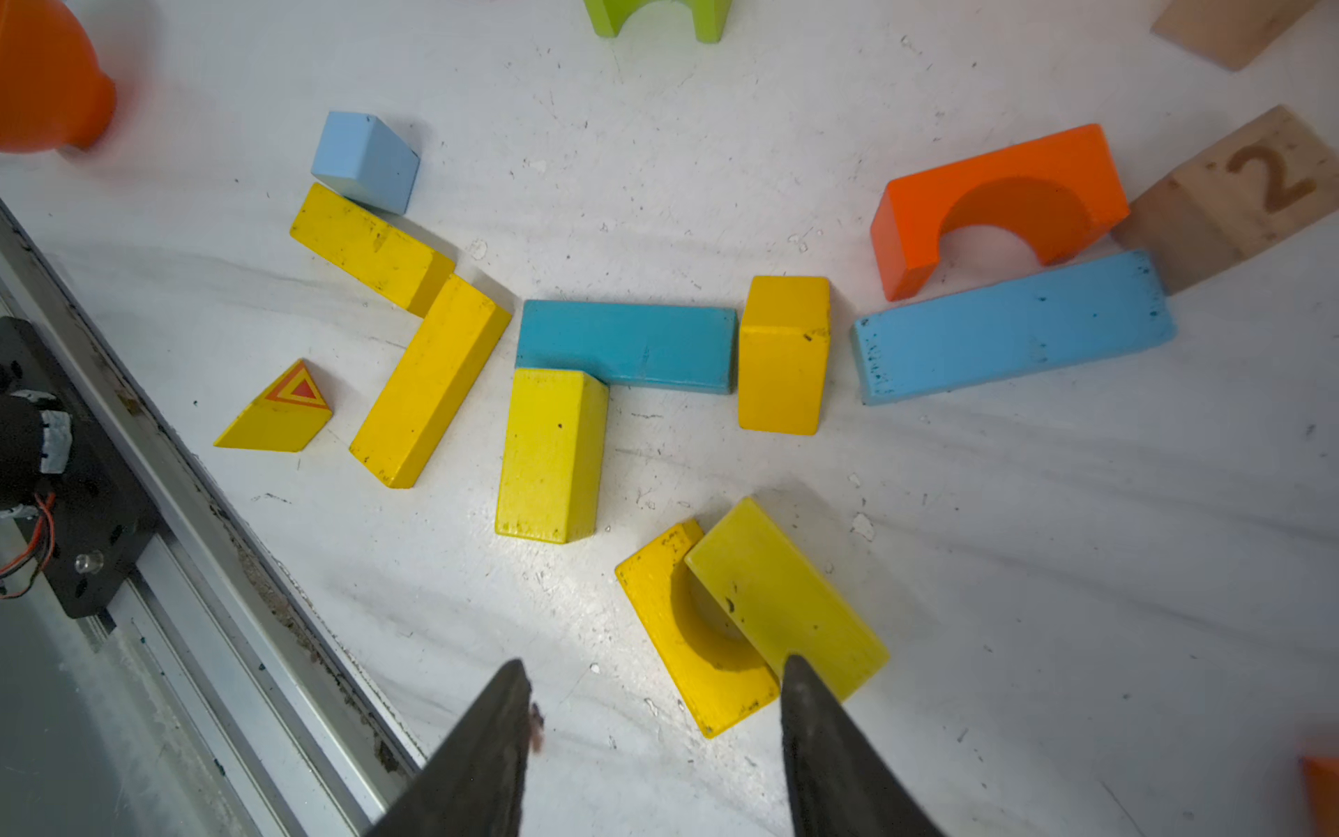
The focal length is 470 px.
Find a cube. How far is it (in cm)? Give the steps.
Pixel: (783, 354)
Endpoints: (739, 354), (829, 356)
Size in the image = √((829 - 739)² + (356 - 354)²) = 90 px
Real size ≈ 3.0 cm
Distance = focal length × real size / size in the image = 470 × 3.0 / 90 = 15.7 cm
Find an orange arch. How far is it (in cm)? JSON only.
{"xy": [999, 203], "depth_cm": 15.5}
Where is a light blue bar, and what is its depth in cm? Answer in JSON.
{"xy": [1015, 326], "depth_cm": 15.1}
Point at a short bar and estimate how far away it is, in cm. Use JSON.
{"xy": [551, 452], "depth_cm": 17.2}
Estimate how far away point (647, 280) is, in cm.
20.2
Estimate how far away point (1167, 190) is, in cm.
13.6
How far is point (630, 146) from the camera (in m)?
0.212
